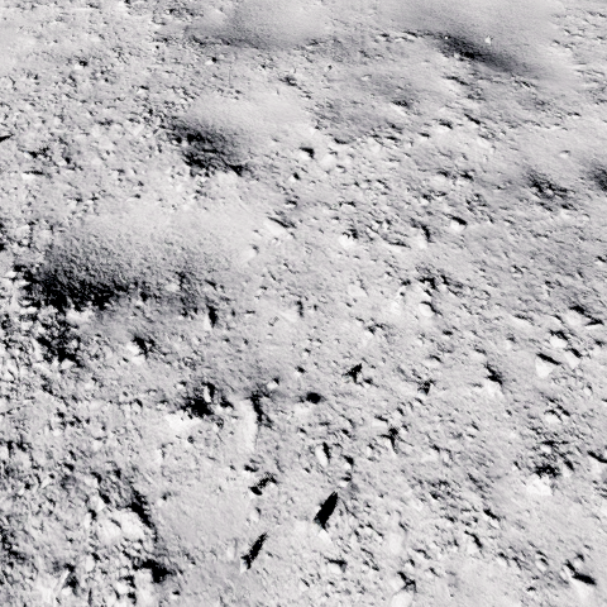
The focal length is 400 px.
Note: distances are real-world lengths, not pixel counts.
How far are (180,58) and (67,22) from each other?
1.21 meters

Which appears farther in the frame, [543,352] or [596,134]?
[596,134]

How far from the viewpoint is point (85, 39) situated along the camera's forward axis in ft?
10.1

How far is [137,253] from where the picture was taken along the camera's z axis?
2047 millimetres

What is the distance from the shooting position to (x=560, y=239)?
6.01ft

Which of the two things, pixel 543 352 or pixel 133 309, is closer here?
pixel 543 352

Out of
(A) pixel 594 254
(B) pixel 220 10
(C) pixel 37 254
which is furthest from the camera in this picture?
(B) pixel 220 10

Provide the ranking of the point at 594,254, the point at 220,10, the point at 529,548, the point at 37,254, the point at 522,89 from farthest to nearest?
the point at 220,10 > the point at 522,89 > the point at 37,254 > the point at 594,254 > the point at 529,548

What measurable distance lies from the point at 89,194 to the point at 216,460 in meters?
1.62

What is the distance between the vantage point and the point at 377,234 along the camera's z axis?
1.96 m

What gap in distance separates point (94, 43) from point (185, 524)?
3.36 meters

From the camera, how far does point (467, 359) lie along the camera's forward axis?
163 centimetres

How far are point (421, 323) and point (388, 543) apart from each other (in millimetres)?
807

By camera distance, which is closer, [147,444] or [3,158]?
[147,444]

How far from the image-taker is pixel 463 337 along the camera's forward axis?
5.48 feet

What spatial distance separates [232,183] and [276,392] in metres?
1.19

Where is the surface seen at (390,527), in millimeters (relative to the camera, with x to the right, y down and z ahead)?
(298, 745, 1416)

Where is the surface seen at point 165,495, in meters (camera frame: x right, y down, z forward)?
(-0.48, 0.67, 1.54)

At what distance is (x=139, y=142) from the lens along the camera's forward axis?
2448 millimetres

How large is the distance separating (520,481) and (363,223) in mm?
1262

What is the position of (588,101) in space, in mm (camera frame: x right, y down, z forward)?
(1747, -1237, 2249)

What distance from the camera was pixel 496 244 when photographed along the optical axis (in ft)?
6.09

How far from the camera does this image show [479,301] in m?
1.73
